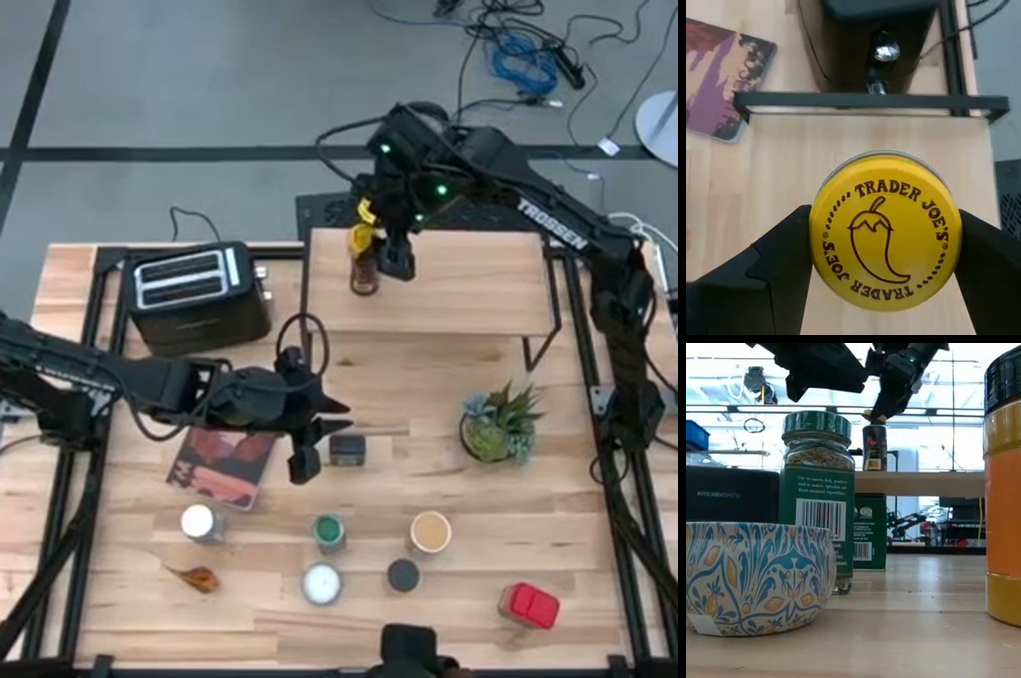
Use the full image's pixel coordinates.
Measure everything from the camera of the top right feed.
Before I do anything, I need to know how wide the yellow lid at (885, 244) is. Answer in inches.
1.8 inches

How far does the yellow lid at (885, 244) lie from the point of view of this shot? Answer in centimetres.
8.9 centimetres

